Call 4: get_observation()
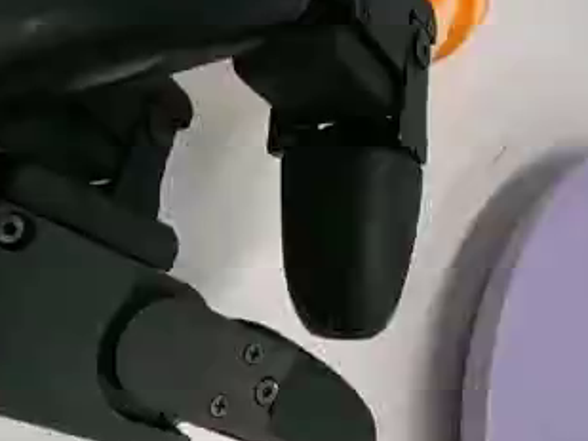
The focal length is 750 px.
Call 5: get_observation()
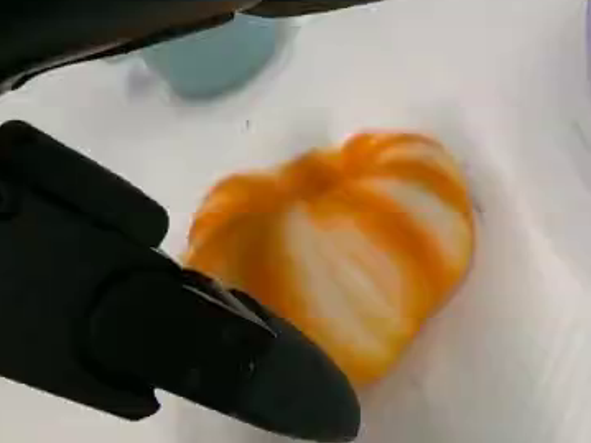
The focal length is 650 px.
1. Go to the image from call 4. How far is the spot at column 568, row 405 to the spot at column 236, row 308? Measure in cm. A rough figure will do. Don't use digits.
fourteen centimetres
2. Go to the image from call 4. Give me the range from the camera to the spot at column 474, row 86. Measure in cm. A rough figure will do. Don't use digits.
twenty-five centimetres
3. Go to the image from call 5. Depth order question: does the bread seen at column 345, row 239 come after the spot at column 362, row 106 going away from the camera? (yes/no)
no
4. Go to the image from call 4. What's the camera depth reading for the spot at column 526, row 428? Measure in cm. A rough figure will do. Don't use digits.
twenty-five centimetres
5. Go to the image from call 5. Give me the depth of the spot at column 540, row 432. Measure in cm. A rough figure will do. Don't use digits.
nineteen centimetres
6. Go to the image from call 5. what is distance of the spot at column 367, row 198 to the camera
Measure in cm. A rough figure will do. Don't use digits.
twenty centimetres
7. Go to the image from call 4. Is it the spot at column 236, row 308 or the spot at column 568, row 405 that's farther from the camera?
the spot at column 568, row 405
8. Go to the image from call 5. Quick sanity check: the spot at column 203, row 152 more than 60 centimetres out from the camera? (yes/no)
no
